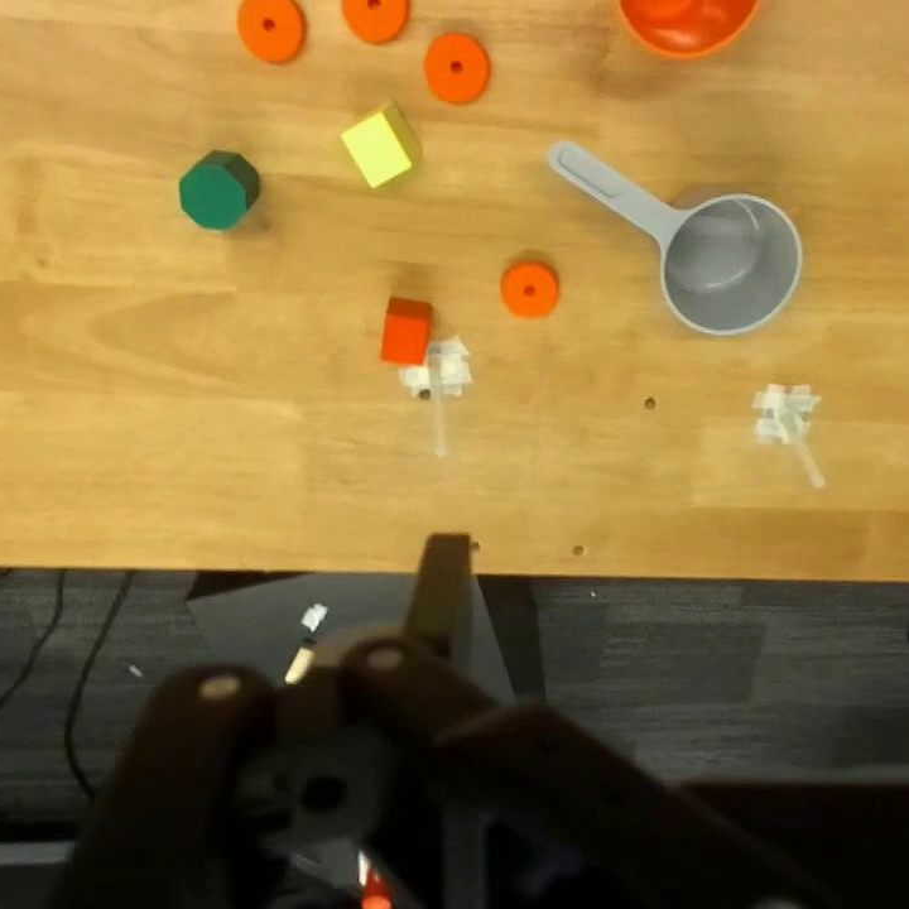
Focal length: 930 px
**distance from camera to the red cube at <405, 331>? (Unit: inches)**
22.9

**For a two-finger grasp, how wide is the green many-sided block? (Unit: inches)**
1.9

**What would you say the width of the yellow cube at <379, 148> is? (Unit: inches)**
1.5

